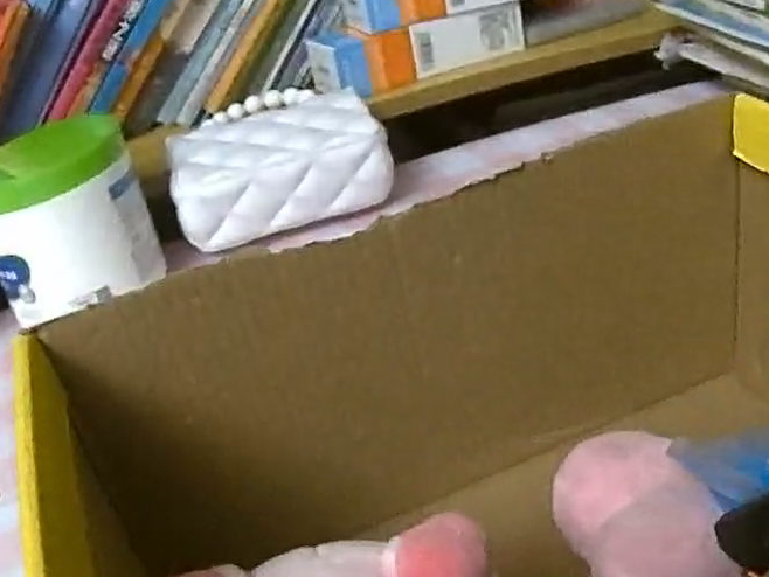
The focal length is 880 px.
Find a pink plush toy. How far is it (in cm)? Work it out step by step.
Pixel: (637, 515)
Edge pixels: (592, 570), (712, 498)
Size in the image = √((712 − 592)² + (570 − 498)²) = 140 px
Physical size ≈ 3.6 cm
Depth = focal length × physical size ÷ size in the image = 880 × 3.6 ÷ 140 = 22.6 cm
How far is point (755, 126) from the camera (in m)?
0.272
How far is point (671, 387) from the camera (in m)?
0.321
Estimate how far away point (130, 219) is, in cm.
42.8
